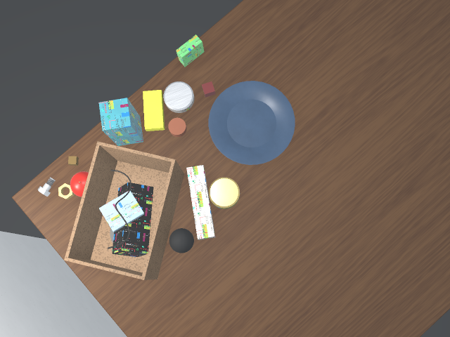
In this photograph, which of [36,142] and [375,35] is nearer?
[375,35]

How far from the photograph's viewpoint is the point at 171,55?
2802 mm

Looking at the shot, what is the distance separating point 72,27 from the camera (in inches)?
111.85

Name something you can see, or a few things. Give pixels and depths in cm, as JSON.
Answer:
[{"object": "nut", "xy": [62, 189], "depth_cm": 174.3}, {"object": "cube", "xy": [208, 89], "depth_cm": 175.5}]

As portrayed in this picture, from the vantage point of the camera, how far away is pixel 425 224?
5.579 feet

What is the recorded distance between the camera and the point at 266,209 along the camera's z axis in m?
1.723

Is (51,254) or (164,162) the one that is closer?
(164,162)

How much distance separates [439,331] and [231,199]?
1.352 m

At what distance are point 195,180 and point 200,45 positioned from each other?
1.243ft

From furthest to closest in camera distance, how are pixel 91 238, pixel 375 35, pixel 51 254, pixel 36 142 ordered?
pixel 36 142 > pixel 51 254 > pixel 375 35 > pixel 91 238

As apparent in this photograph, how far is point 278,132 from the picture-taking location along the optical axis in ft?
5.744

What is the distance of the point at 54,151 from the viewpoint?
274.7cm

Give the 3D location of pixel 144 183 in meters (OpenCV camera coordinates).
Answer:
(-0.225, 0.042, 1.744)

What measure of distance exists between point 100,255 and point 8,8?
1.646 m

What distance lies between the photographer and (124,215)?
1.585 m

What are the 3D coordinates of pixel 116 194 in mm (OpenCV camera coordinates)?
(-303, 72, 1742)

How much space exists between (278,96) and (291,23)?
0.227 meters

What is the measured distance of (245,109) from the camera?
1.768m
